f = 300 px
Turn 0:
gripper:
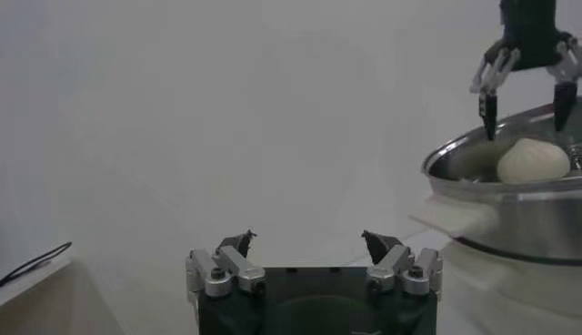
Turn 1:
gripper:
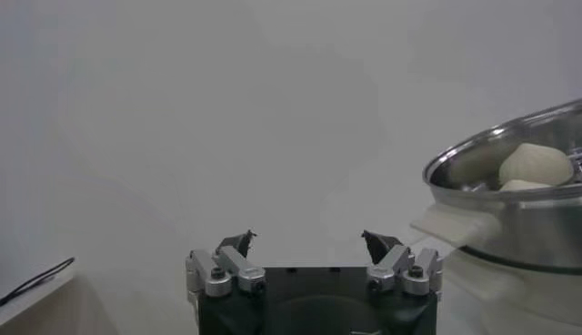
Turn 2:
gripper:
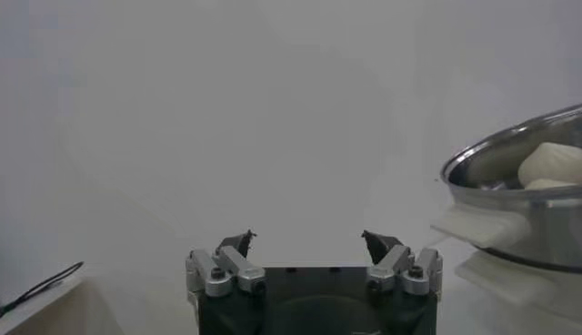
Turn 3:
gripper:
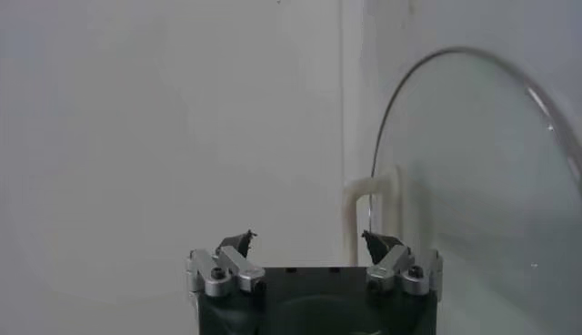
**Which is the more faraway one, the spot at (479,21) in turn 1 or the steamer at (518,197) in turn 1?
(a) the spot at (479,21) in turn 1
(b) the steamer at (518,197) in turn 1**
a

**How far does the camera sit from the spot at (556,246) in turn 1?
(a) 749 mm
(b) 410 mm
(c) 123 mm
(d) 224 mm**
d

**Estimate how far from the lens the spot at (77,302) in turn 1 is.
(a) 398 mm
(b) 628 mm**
b

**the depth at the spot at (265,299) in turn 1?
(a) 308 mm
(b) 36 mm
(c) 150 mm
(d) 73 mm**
c

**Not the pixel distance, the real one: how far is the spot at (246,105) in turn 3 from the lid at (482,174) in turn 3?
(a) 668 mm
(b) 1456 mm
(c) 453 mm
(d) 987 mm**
c

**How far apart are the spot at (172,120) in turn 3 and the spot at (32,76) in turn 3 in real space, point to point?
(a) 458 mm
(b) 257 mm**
b

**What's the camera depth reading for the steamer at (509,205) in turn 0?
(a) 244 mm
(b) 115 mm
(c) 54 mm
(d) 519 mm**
a

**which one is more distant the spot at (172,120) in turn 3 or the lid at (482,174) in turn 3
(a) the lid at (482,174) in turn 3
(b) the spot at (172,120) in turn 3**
b

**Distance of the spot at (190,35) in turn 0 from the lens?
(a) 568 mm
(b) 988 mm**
a

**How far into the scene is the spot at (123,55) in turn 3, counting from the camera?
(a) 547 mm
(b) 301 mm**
a

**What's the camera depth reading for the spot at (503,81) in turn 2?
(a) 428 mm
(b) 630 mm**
b

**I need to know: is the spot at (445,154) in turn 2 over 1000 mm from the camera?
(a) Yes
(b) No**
b

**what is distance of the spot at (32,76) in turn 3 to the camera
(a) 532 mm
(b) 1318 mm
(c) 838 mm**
a

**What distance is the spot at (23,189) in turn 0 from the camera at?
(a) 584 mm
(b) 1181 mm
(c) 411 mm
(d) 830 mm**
a

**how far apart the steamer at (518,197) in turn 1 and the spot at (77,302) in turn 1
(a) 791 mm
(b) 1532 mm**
a

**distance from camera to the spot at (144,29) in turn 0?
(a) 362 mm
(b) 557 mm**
b

